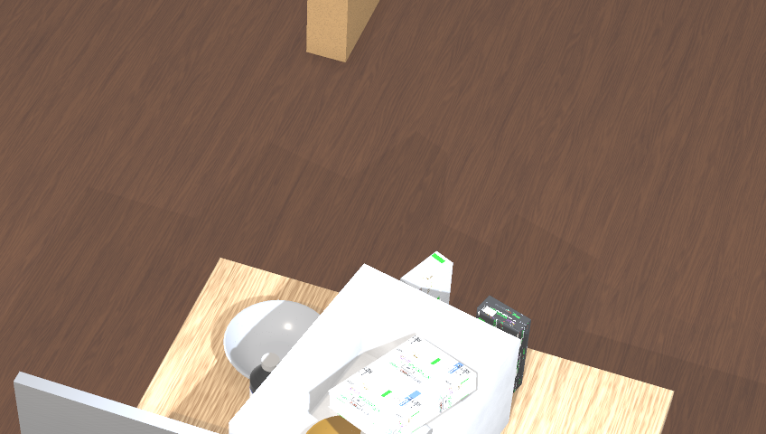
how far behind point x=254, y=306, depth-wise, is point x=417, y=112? 1.53 m
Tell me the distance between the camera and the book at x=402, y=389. 3.22 m
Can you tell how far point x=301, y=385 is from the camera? 3.30 m
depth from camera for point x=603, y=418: 3.42 m
